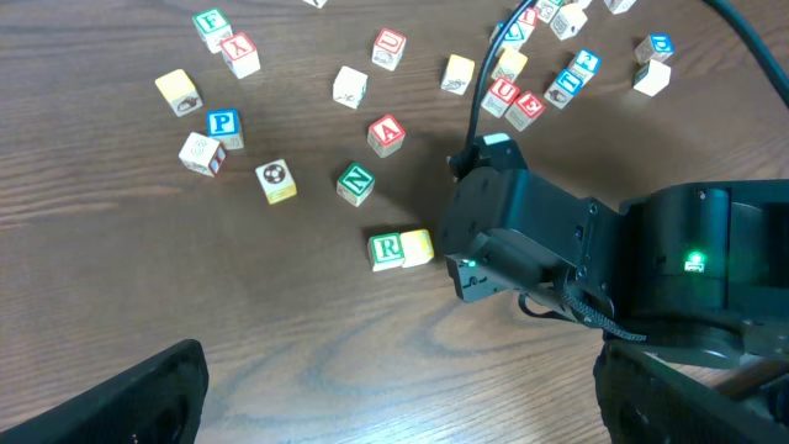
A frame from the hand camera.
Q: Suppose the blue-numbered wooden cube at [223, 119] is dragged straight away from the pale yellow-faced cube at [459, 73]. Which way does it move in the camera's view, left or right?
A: left
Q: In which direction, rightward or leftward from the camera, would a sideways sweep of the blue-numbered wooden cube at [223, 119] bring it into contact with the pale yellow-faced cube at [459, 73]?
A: rightward
